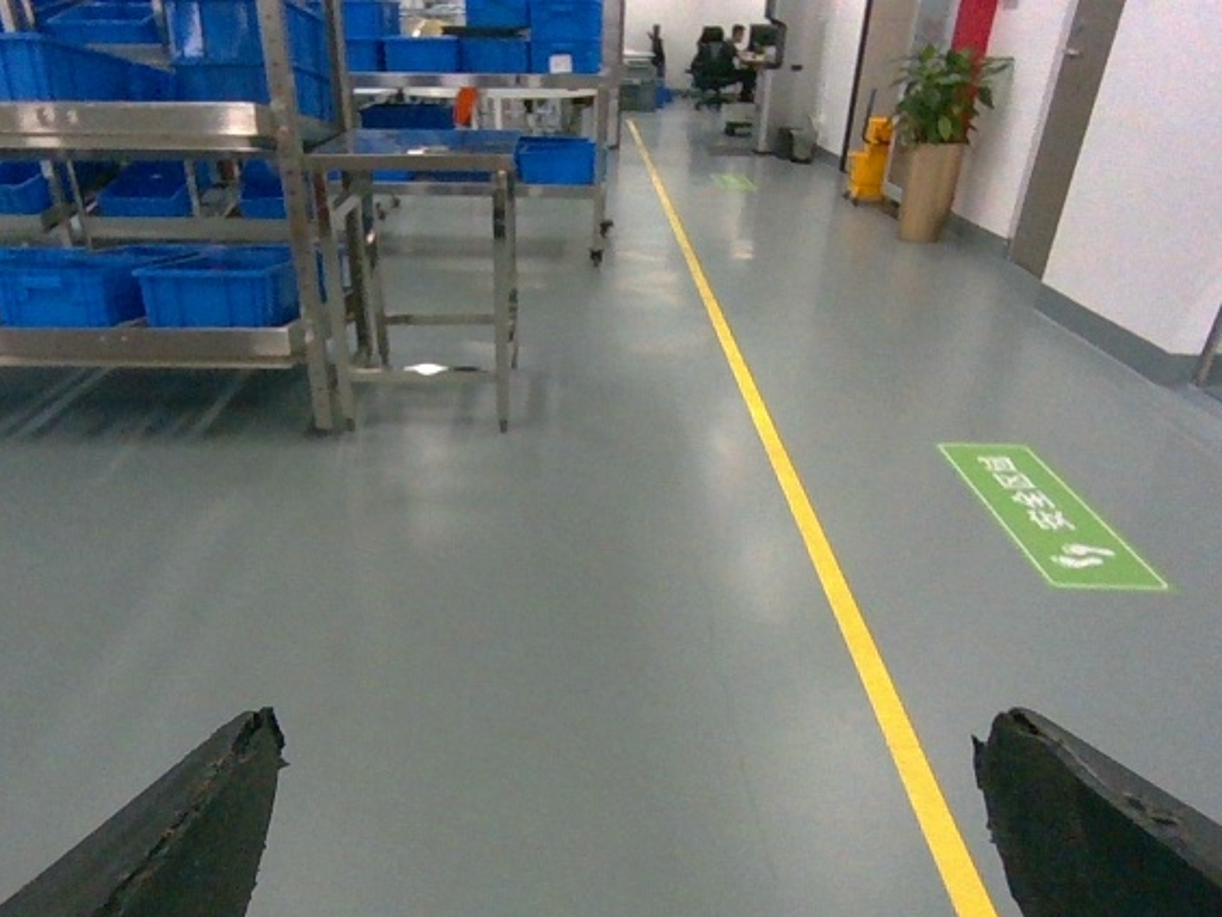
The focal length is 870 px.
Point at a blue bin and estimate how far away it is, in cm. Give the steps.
Location: (222, 287)
Opposite edges: (144, 287), (295, 287)
Size in the image = 295 − 144 = 151 px
True size ≈ 39.3 cm
Depth = focal length × true size ÷ size in the image = 870 × 39.3 ÷ 151 = 226.4 cm
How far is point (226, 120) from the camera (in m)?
2.050
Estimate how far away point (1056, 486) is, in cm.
236.4
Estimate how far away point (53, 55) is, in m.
2.078
